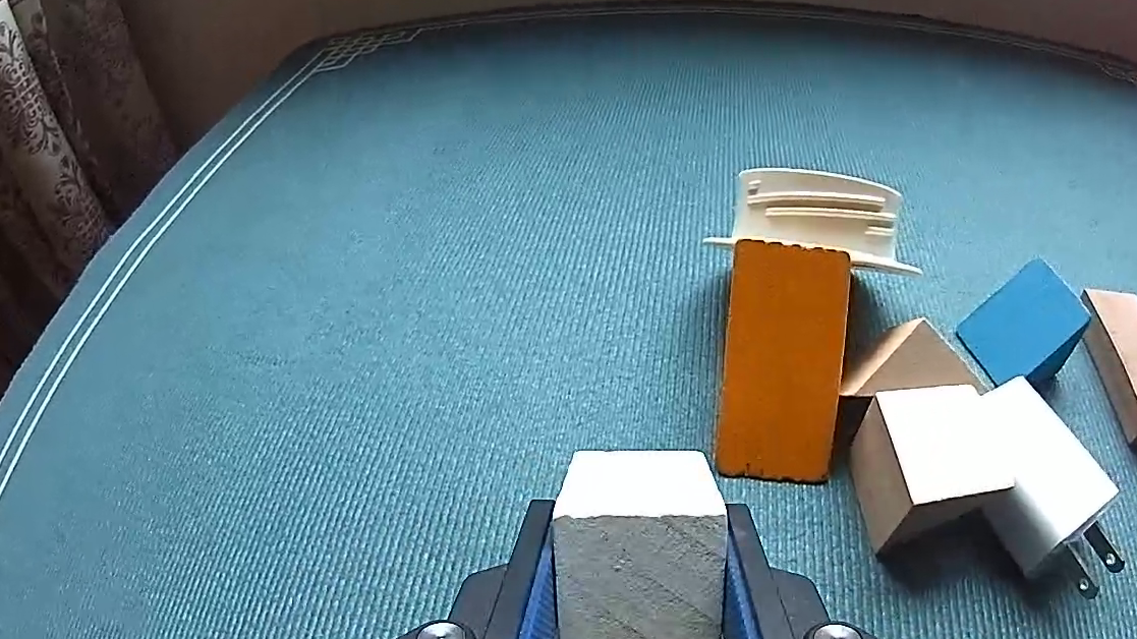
Tearing strips off a print of this image starting at its top, which of the tan wooden block @ (924, 459) or the blue block @ (1031, 322) is torn away first?
The blue block.
Reading the photo as a north-up map, which of the blue block @ (1031, 322) or the tan wooden block @ (924, 459) would you reach first when walking in from its southern edge?
The tan wooden block.
Trimming one side off the image so that the tan wooden block @ (924, 459) is cut out, which side goes, the right or left?
Right.
